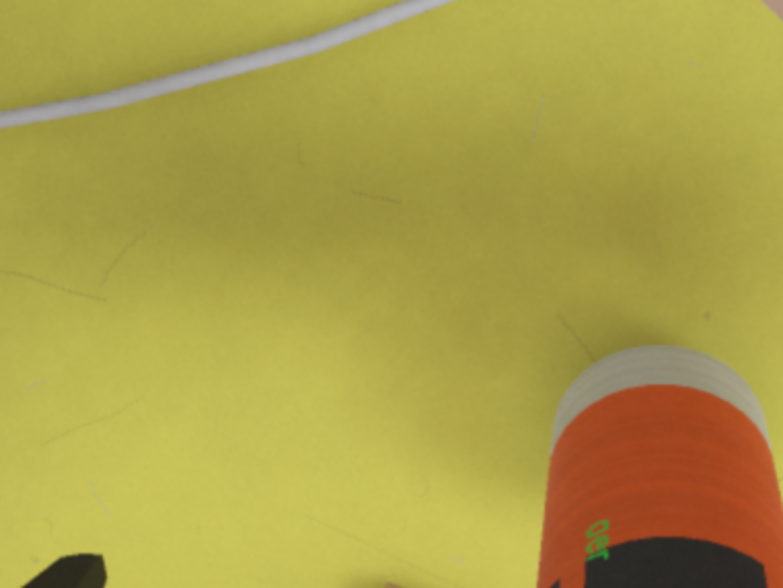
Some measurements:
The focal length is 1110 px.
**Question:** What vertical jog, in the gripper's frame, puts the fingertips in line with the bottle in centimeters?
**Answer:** 0.6 down

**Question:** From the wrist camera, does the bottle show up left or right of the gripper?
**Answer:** right

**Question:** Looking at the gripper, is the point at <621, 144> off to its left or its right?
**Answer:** right

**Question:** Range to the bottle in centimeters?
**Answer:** 15.9

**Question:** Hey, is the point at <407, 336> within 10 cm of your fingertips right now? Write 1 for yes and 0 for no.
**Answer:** 1

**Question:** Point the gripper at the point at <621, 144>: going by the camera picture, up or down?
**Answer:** up

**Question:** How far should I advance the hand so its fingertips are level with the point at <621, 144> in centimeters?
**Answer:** 7.3

